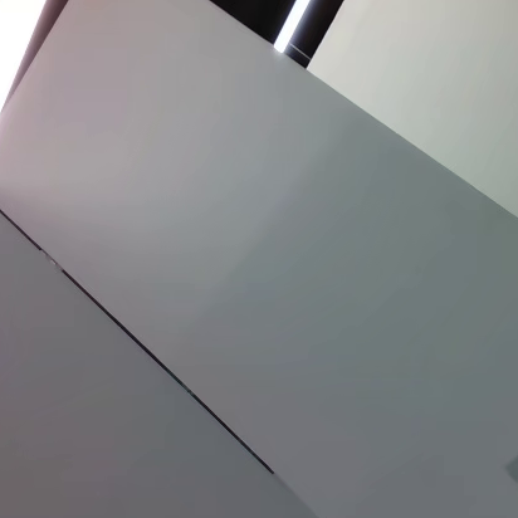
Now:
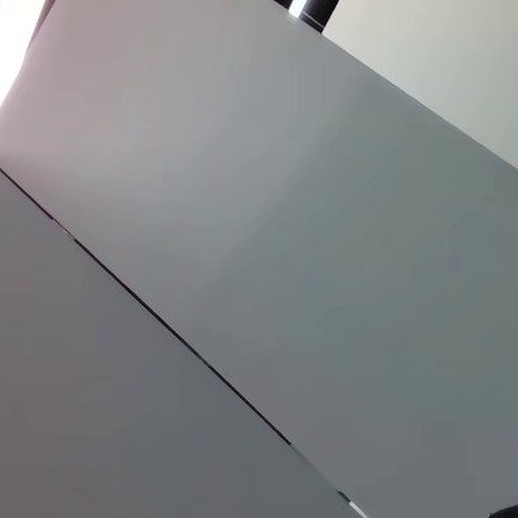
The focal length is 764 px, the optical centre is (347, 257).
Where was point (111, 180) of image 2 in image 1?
[99, 211]
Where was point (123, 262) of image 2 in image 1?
[110, 292]
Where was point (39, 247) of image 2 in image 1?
[26, 277]
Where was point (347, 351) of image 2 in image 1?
[332, 382]
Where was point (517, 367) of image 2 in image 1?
[499, 398]
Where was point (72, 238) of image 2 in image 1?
[59, 268]
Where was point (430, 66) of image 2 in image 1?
[414, 100]
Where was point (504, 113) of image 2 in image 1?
[486, 147]
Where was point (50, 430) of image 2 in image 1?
[35, 461]
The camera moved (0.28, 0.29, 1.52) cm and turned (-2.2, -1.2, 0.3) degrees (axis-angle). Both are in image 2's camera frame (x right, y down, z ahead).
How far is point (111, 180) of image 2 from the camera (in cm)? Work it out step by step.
Match in image 1: (99, 211)
Lens distortion: small
Corrected for the turn = (99, 211) rotated by (2.2, 1.2, -0.3) degrees = (116, 183)
Shift in x = 116 - 111 = 5 px, too small to triangulate
Estimated depth ≈ 94.1 cm
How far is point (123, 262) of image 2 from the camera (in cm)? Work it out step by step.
Match in image 1: (110, 292)
Lens distortion: small
Corrected for the turn = (110, 292) rotated by (2.2, 1.2, -0.3) degrees = (128, 264)
Shift in x = 128 - 123 = 5 px, too small to triangulate
Estimated depth ≈ 93.1 cm
